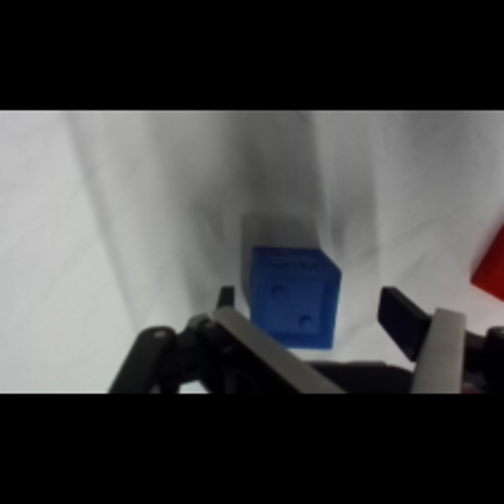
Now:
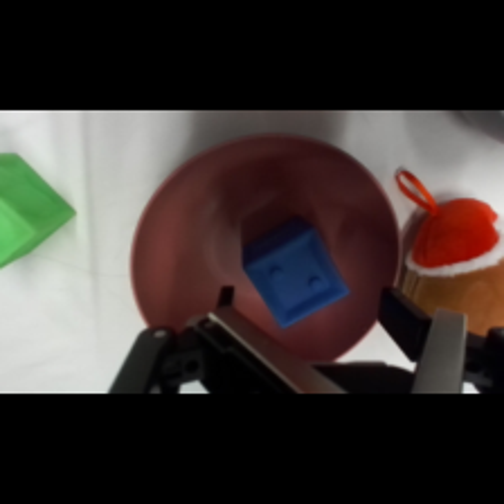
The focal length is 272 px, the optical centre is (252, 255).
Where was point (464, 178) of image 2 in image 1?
out of view
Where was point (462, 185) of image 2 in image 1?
out of view
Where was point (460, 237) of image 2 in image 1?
out of view
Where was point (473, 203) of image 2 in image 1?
out of view
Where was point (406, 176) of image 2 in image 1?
out of view
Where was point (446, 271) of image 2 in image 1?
out of view
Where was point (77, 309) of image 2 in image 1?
out of view
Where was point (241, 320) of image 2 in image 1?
on the gripper
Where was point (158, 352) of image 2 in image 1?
on the gripper
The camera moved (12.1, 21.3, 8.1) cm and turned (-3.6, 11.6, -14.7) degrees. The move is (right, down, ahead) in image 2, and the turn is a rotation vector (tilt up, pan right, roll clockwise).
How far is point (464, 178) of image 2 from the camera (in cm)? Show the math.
Same point in image 1: out of view, so can't triangulate
Depth by eye ≈ 23.1 cm
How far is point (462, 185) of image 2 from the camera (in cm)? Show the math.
Same point in image 1: out of view, so can't triangulate
Depth by eye ≈ 23.3 cm
